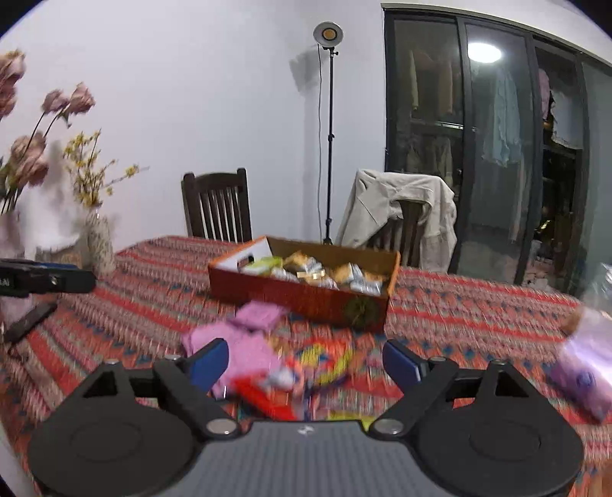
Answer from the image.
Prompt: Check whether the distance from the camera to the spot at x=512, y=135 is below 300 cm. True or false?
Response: true

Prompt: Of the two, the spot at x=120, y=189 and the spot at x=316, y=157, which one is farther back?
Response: the spot at x=316, y=157

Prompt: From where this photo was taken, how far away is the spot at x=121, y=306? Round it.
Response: roughly 48 cm

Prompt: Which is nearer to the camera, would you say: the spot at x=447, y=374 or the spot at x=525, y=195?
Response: the spot at x=447, y=374

